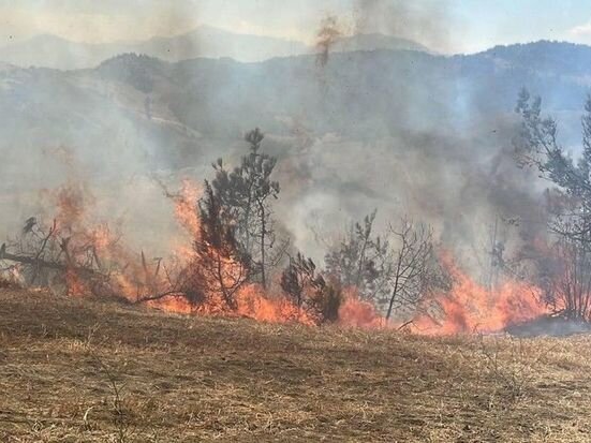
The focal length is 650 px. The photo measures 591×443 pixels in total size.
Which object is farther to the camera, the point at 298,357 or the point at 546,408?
the point at 298,357

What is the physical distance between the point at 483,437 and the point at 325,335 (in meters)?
7.43

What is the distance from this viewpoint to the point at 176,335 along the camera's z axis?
41.2ft

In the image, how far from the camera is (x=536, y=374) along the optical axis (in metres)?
11.3

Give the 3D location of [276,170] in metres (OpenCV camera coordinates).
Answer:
(-1.60, -4.27, 53.75)

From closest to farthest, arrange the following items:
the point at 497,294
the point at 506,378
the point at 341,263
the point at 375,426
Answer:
1. the point at 375,426
2. the point at 506,378
3. the point at 497,294
4. the point at 341,263

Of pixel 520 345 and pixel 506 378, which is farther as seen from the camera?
pixel 520 345

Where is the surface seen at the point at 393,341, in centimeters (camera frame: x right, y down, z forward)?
(218, 268, 1444)

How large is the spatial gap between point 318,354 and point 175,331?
9.80ft

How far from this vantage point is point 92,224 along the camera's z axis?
96.4 feet

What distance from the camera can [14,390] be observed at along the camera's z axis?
755 centimetres

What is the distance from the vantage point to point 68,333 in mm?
11464

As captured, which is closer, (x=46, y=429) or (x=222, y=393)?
(x=46, y=429)

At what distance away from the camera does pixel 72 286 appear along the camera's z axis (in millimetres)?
22647

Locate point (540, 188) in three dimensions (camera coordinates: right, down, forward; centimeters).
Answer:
(1783, -242, 4720)

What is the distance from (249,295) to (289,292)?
1.44m

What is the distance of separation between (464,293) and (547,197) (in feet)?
33.5

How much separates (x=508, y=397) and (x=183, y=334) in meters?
6.29

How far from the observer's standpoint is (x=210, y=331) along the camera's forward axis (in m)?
13.4

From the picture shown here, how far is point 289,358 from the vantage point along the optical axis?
11.2 meters

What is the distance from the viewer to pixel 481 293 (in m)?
30.2

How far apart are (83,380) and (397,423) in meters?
4.00

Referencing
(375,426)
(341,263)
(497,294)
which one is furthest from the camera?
(341,263)
